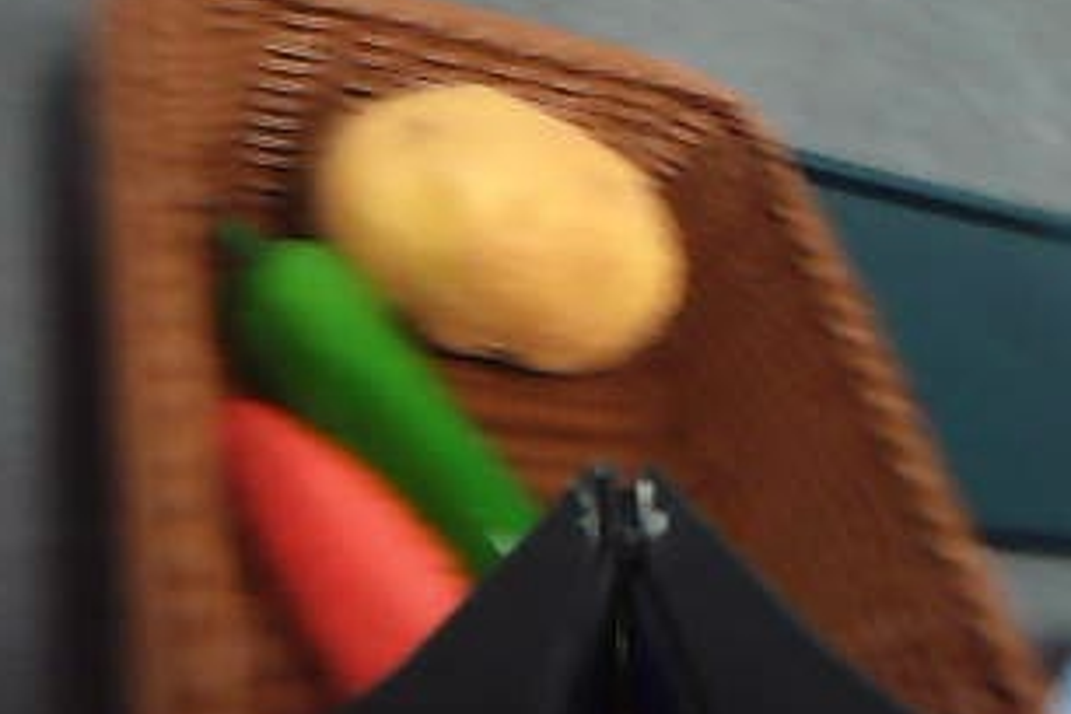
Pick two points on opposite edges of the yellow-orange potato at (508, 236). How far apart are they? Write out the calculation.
Real span ≈ 9.4 cm
Edges: (337, 118), (657, 339)
Span in the image = √((657 − 337)² + (339 − 118)²) = 389 px
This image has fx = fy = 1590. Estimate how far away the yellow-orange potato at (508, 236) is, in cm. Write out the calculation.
Depth = focal length × real span / span in the image = 1590 × 9.4 / 389 = 38.4 cm
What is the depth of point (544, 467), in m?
0.39
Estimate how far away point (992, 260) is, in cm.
59.2
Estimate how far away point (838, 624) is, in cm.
36.9
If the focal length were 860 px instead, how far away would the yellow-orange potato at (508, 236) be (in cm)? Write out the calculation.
Depth = focal length × real span / span in the image = 860 × 9.4 / 389 = 20.8 cm
